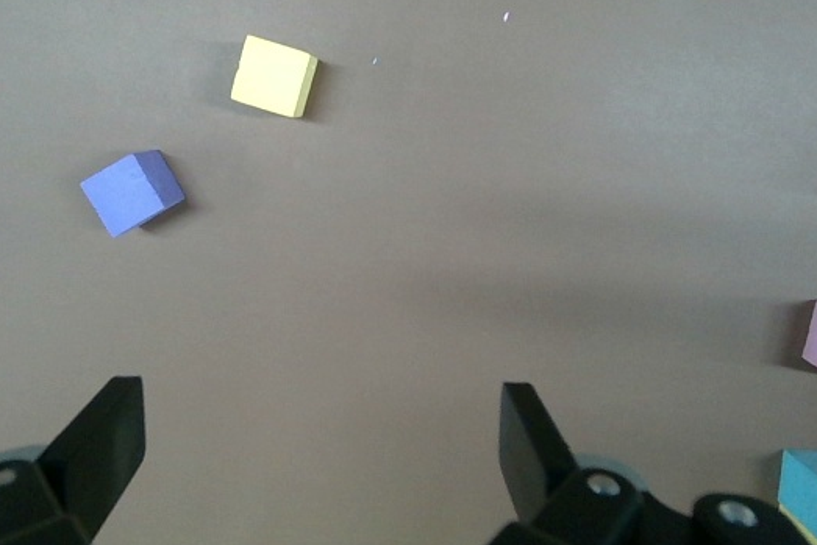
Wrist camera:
offset from gripper axis to the cube seen at 135,189: left by 199 mm and up by 23 mm
distance from camera to the cube seen at 135,189: 558 mm
